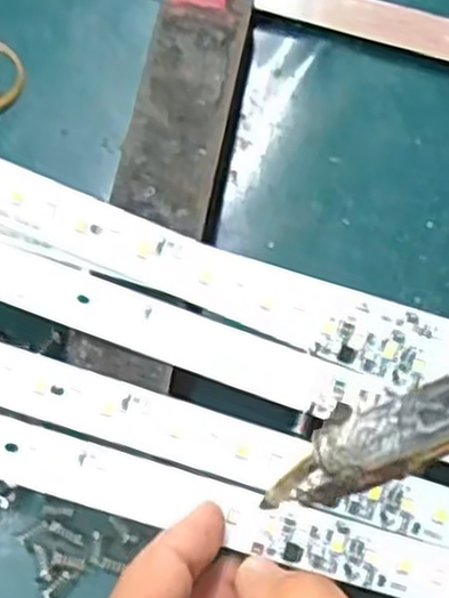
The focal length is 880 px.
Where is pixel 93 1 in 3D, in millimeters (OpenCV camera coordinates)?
(-49, -110, 345)

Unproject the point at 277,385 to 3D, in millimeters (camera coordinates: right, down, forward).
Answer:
(16, 26, 262)

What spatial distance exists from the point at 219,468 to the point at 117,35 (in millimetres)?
174

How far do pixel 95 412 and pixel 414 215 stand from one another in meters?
0.132

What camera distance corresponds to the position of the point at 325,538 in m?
0.244

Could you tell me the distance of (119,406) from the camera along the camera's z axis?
24.8 cm

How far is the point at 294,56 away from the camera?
334 millimetres

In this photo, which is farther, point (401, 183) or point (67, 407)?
point (401, 183)

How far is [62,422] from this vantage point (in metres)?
0.247

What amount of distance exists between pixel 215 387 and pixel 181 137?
0.088 meters

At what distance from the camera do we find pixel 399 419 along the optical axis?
0.192 meters

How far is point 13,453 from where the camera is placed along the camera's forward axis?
0.791 feet

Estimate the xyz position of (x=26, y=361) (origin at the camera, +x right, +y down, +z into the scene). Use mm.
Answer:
(-56, 18, 246)

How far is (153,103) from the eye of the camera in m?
0.303

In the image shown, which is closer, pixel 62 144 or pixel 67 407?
pixel 67 407

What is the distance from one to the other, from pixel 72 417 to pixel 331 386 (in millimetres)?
78

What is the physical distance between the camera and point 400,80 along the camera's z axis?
33.2cm

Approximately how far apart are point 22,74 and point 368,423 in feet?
0.664

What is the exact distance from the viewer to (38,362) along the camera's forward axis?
247mm

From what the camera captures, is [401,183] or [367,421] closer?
[367,421]

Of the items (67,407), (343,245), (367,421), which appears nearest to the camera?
(367,421)

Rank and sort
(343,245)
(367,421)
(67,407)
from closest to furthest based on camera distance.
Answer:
1. (367,421)
2. (67,407)
3. (343,245)

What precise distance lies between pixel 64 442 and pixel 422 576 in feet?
0.356
